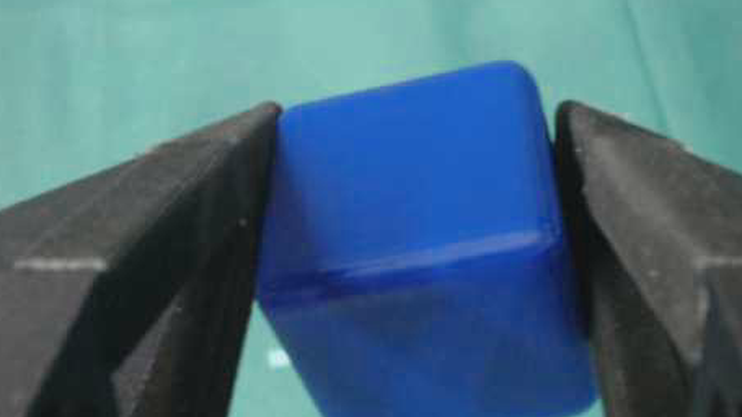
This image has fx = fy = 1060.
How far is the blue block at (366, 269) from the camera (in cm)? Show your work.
True span ~ 3.6 cm
Edges: (258, 290), (563, 233)
Span in pixels = sqrt((563 - 258)**2 + (290 - 233)**2) = 310 px
Distance = focal length * true span / span in pixels = 1060 * 3.6 / 310 = 12.3 cm
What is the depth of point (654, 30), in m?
0.458
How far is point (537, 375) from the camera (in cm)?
13.5
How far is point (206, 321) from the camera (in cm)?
12.4
